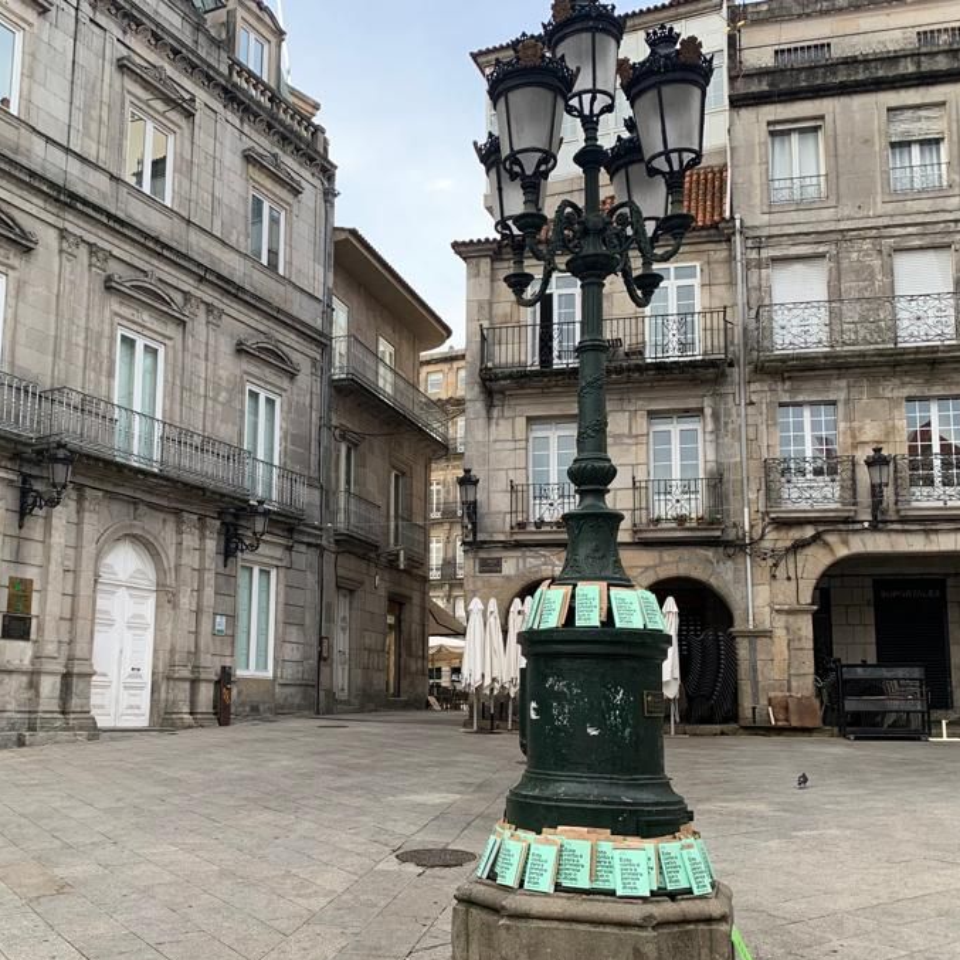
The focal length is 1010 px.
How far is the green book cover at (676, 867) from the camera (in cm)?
381.8
